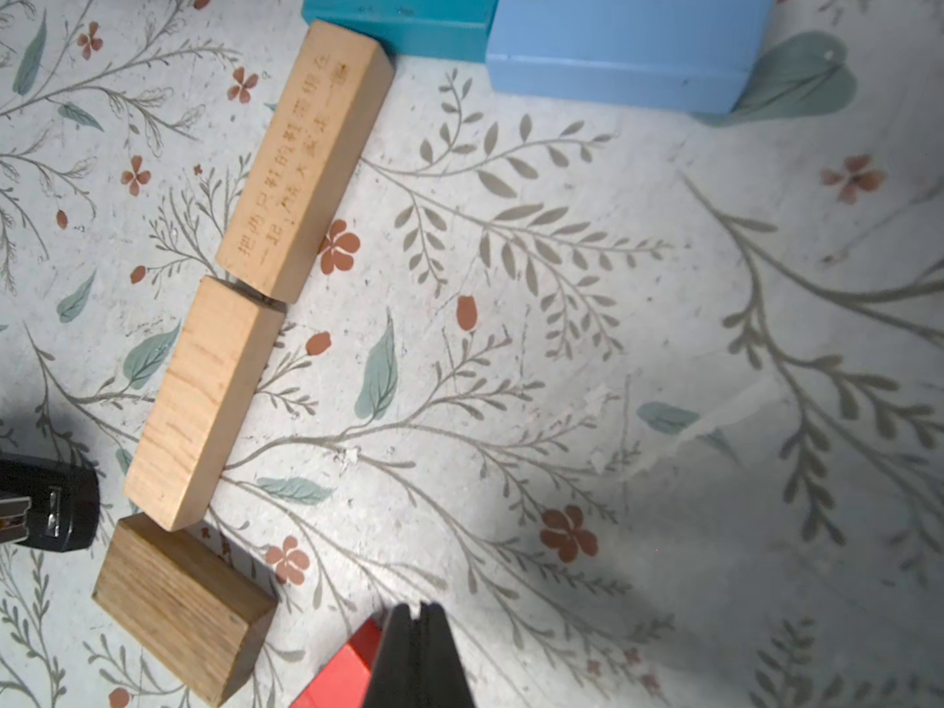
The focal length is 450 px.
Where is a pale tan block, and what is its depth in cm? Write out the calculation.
Location: (342, 71)
Opposite edges: (261, 143), (348, 179)
Apparent size = √((348 − 261)² + (179 − 143)²) = 94 px
True size ≈ 2.8 cm
Distance = focal length × true size / apparent size = 450 × 2.8 / 94 = 13.4 cm
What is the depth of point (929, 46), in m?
0.10
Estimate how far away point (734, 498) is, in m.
0.11
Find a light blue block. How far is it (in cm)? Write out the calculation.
Location: (656, 46)
Opposite edges: (487, 48), (758, 48)
Apparent size = 758 − 487 = 271 px
True size ≈ 6.1 cm
Distance = focal length × true size / apparent size = 450 × 6.1 / 271 = 10.1 cm
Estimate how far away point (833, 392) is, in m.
0.10
